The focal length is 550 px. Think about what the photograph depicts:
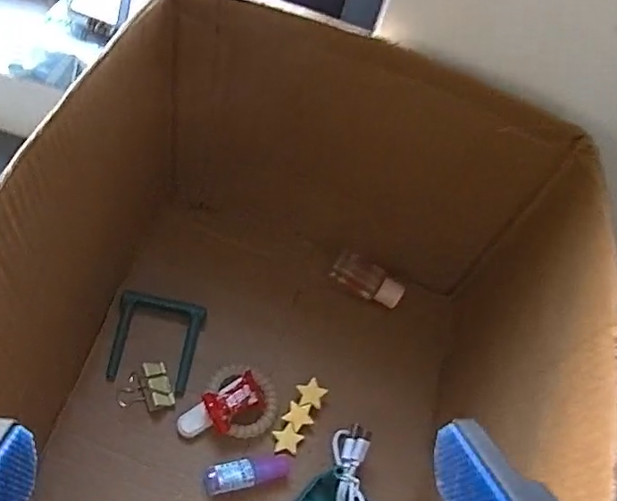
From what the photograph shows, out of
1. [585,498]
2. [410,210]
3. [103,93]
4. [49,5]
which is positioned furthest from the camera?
[49,5]

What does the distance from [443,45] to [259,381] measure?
25.4 centimetres

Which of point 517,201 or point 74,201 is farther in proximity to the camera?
point 517,201

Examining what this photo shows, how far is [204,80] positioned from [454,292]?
0.810 feet

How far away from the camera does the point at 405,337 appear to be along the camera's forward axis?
434 millimetres

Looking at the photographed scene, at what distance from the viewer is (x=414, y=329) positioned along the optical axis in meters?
0.440

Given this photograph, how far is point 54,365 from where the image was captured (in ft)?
0.991

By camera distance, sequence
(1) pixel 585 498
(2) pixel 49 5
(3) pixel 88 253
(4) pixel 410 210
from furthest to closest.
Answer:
(2) pixel 49 5 → (4) pixel 410 210 → (3) pixel 88 253 → (1) pixel 585 498

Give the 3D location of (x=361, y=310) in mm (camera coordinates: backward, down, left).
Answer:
(-435, 47, -42)

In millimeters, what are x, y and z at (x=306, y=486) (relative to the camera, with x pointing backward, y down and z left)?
(-349, 159, -2)

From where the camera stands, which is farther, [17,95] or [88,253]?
[17,95]

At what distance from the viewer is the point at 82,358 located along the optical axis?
1.140 ft

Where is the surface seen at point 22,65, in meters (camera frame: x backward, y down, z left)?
(-0.404, -0.162, 0.238)

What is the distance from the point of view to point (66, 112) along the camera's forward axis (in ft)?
0.761

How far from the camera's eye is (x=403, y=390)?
0.408 meters

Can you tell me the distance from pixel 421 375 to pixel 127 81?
302 millimetres

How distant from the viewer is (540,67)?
0.281 meters

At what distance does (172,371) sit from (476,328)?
0.729ft

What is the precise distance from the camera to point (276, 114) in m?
0.358

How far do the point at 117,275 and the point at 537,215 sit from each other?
29.1 cm

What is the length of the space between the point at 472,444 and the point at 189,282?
1.092ft

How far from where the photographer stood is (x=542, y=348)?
28.7 cm

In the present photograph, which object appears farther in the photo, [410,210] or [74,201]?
[410,210]
